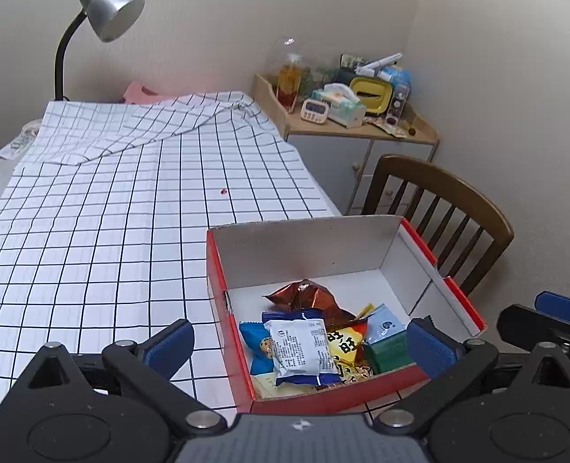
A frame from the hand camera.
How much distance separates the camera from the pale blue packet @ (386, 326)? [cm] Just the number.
37.6
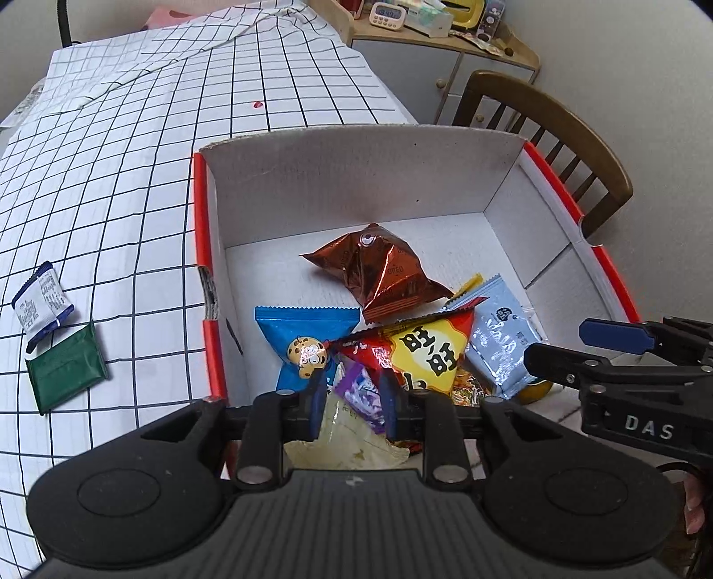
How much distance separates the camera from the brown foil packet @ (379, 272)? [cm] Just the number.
22.9
